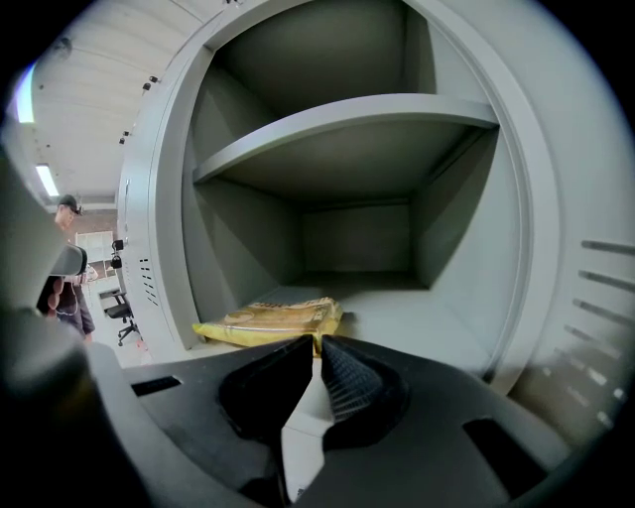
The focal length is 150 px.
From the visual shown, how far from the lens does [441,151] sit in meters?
0.123

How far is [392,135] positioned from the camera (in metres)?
0.110

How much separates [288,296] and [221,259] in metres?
0.136

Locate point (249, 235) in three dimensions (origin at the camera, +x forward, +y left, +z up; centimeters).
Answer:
(24.7, 11.9, 3.6)

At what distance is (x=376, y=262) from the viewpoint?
41.2cm

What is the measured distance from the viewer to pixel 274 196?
31.5 cm

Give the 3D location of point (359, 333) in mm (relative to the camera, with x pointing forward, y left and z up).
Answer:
(148, -46, -84)

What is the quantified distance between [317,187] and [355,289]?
21.4 cm

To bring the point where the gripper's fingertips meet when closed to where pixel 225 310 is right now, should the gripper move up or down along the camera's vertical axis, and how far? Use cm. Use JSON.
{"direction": "down", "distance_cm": 2.6}

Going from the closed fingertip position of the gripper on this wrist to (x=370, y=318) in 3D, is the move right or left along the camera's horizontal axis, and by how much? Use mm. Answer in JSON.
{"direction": "right", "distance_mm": 74}

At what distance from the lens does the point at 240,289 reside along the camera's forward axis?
224mm

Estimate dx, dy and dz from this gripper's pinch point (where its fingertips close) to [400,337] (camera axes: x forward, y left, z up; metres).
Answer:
(0.024, -0.091, -0.030)

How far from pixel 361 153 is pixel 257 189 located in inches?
7.53

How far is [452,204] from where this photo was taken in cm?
15.3

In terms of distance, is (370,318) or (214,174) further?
(370,318)

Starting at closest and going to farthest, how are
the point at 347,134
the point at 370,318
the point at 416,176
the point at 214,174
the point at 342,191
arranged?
the point at 347,134 → the point at 214,174 → the point at 370,318 → the point at 416,176 → the point at 342,191

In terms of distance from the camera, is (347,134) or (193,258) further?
(193,258)

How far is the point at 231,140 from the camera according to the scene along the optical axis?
193mm

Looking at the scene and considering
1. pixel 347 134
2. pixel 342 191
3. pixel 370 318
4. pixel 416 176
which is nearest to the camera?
pixel 347 134

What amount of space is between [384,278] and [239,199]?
34.4 centimetres

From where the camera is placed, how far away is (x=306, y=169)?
18.9 cm

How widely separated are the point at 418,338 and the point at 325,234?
0.365 meters

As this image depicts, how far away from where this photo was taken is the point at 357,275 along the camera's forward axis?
0.389 meters

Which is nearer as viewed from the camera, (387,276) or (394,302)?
(394,302)

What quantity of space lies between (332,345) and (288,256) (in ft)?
0.994

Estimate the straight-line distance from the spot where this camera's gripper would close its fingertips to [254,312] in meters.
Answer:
0.083

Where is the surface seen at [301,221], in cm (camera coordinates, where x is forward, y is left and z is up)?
(45.1, 5.0, 10.7)
